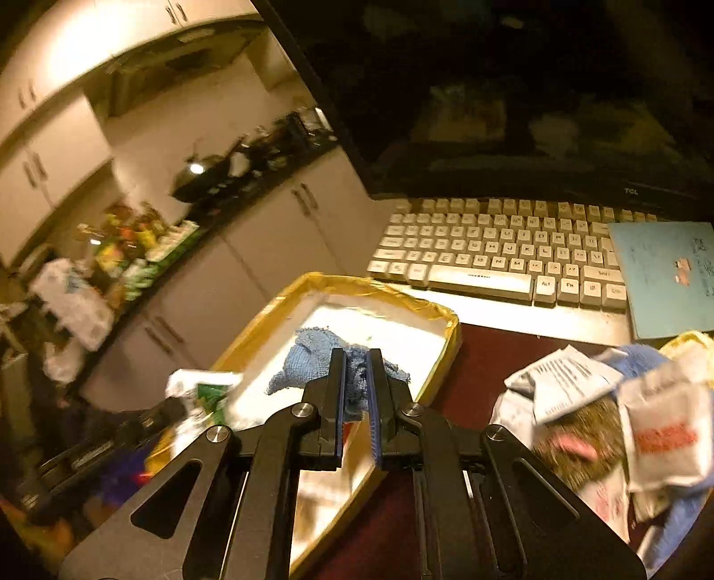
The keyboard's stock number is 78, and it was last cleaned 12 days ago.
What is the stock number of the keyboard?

The keyboard's stock number is 78.

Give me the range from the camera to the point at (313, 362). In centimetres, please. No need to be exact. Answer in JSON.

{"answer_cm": 15}

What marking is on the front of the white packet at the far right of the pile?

It has red printed lettering on it.

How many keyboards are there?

One

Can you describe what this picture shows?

A two-jawed black gripper holds a blue cloth over a yellow-rimmed white tray on a dark red table, with a keyboard, a screen and a pile of packets nearby and a kitchen behind.

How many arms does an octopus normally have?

An octopus normally has eight arms.

